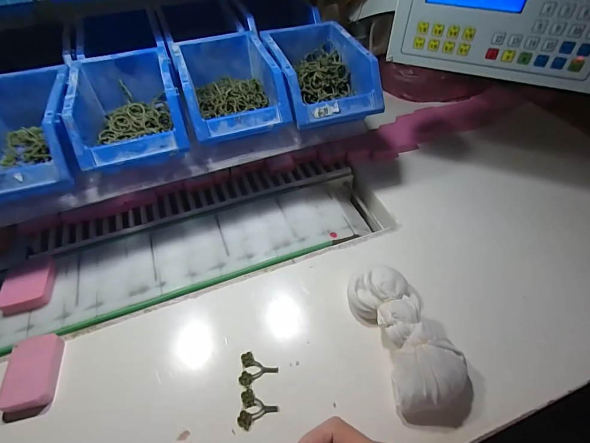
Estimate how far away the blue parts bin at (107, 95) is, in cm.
44.0
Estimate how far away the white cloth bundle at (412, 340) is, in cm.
36.9
